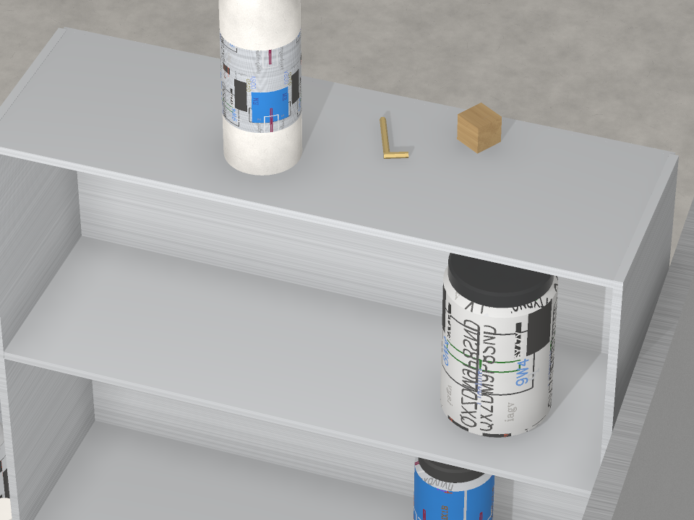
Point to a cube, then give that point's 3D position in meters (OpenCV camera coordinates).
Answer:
[479,128], at (0.100, -0.100, 2.278)

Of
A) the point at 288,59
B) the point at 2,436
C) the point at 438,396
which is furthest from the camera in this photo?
the point at 2,436

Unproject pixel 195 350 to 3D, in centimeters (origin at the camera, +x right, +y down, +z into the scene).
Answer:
(-12.3, 7.3, 243.9)

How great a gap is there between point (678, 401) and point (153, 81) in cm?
48.6

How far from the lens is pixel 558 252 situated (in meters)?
2.201

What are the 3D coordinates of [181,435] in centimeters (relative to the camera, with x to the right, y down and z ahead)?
(-14.6, 15.5, 266.2)

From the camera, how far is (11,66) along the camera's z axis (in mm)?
5016

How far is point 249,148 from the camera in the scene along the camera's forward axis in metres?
2.258

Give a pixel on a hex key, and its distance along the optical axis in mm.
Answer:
[386, 143], 2296 mm

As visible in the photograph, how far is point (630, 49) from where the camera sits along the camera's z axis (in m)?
5.053

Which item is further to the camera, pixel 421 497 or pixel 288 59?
pixel 421 497

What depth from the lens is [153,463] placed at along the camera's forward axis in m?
2.645

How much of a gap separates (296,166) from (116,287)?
0.284 meters

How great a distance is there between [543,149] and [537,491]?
1.255ft

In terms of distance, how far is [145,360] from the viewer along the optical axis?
7.970 ft

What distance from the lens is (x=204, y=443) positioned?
2658mm

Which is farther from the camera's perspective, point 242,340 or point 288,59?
point 242,340

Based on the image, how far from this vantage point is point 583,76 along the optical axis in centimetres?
499.3

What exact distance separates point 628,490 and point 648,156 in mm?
269
